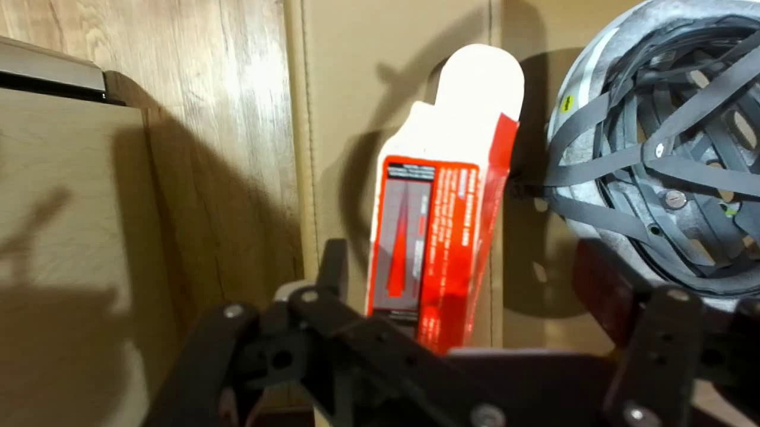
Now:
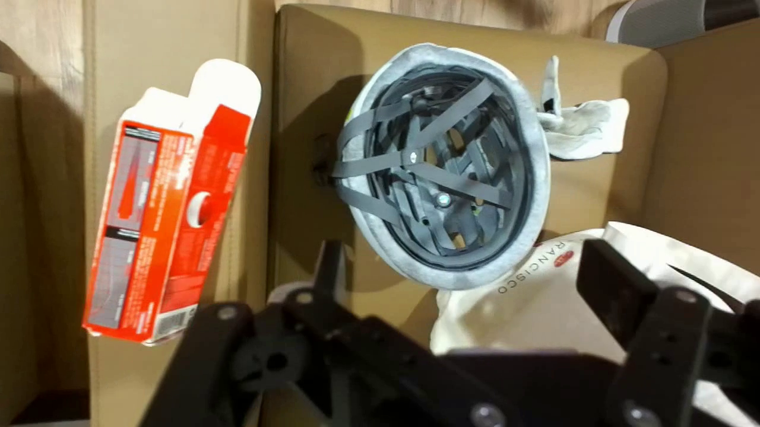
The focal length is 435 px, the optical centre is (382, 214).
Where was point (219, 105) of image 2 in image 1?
[500, 115]
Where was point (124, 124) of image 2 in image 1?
[387, 162]
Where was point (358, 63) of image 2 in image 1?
[540, 39]
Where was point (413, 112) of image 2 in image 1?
[632, 90]
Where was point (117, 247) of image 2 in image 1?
hidden
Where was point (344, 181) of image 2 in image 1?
[563, 191]
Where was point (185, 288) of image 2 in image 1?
hidden
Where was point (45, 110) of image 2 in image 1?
[171, 139]
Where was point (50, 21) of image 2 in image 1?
[168, 49]
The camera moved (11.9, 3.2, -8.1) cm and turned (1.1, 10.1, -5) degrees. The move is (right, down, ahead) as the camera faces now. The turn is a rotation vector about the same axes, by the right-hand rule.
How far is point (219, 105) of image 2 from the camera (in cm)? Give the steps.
In image 1: (500, 115)
Lens distortion: small
Without the rotation = (500, 115) rotated by (-1.1, -10.1, 5) degrees = (428, 134)
Parallax in x = 428 - 219 = 209 px
Pixels from centre = 428 - 382 = 46 px
Depth = (focal length * move right - pixels from centre * move ahead) / parallax = (435 * 11.9 - 46 * (-8.1)) / 209 = (5176.5 - (-372.6)) / 209 = 5549.1 / 209 = 26.6 cm
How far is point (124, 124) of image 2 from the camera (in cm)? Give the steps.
In image 1: (387, 162)
Lens distortion: small
Without the rotation = (387, 162) rotated by (-1.1, -10.1, 5) degrees = (314, 167)
Parallax in x = 314 - 124 = 190 px
Pixels from centre = 314 - 382 = -68 px
Depth = (focal length * move right - pixels from centre * move ahead) / parallax = (435 * 11.9 - (-68) * (-8.1)) / 190 = (5176.5 - 550.8) / 190 = 4625.7 / 190 = 24.3 cm
